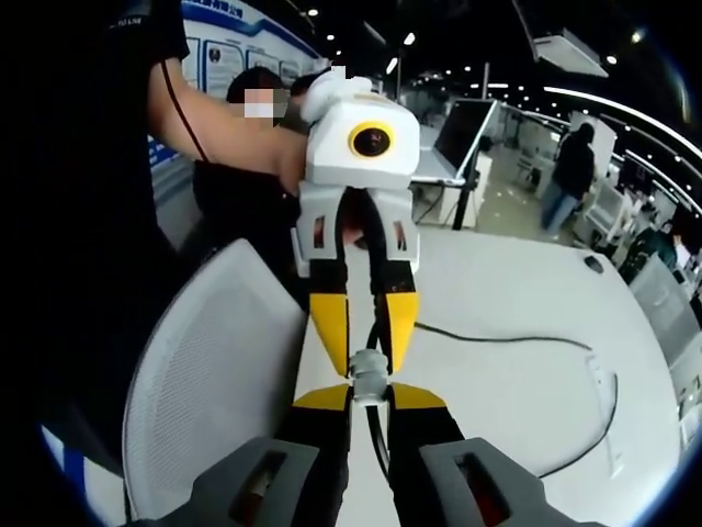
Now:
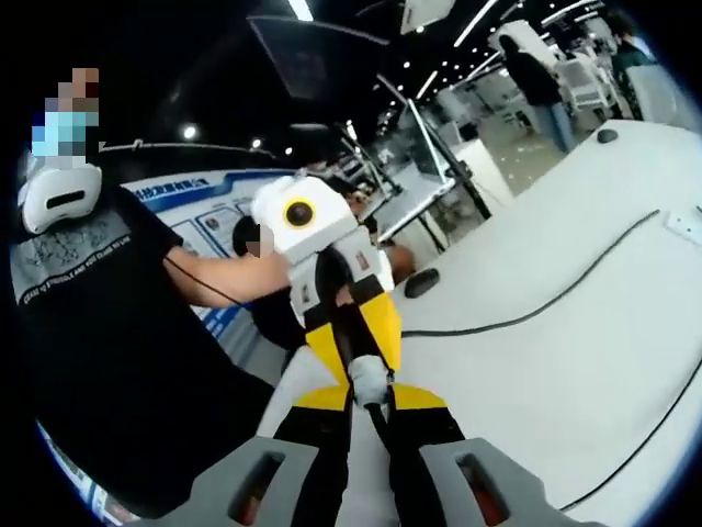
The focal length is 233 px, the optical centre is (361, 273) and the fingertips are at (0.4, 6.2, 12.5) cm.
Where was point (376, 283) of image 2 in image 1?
[408, 274]
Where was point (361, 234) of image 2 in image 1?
[406, 200]
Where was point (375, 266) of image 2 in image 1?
[412, 251]
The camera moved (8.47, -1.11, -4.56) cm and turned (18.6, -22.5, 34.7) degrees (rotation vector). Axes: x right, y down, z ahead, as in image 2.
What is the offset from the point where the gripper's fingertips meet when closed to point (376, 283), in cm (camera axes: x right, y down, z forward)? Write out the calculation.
Match in image 1: (408, 274)
Lens distortion: small
With the camera's turn undone = (408, 274) rotated by (-18.6, 22.5, -34.7) degrees = (531, 290)
Shift in x = 531 − 376 = 155 px
Pixels from centre = 531 − 361 = 170 px
Depth = (focal length × move right − pixels from centre × move ahead) ÷ shift = (233 × 8.47 − 170 × (-4.56)) ÷ 155 = (1973.51 − (-775.2)) ÷ 155 = 2748.71 ÷ 155 = 17.7 cm
Right of the camera = (x − centre x) × depth ÷ focal length = (376 − 361) × 17.7 ÷ 233 = 1.1 cm
Down from the camera = (y − centre y) × depth ÷ focal length = (283 − 273) × 17.7 ÷ 233 = 0.8 cm
Offset = (right, down, depth) − fingertips = (1.1, 0.8, 17.7) − (0.4, 6.2, 12.5) = (0.7, -5.4, 5.2) cm
Between the fingers? no
